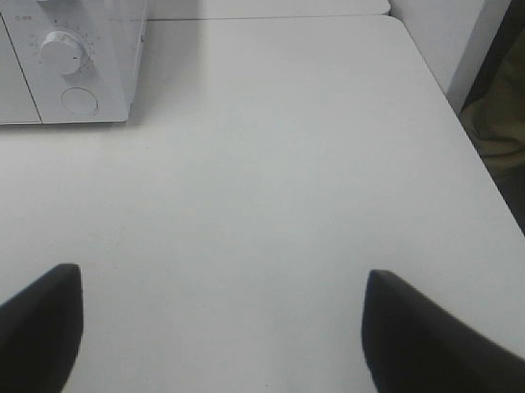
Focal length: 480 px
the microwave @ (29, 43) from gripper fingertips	40.5cm
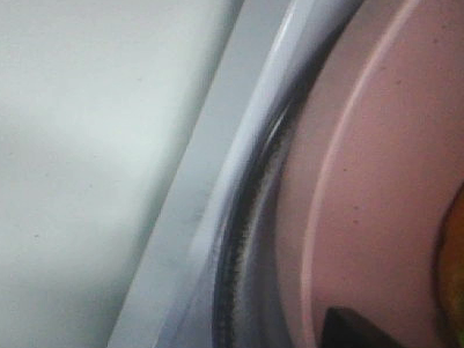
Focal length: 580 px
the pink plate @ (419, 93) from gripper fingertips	12.7cm
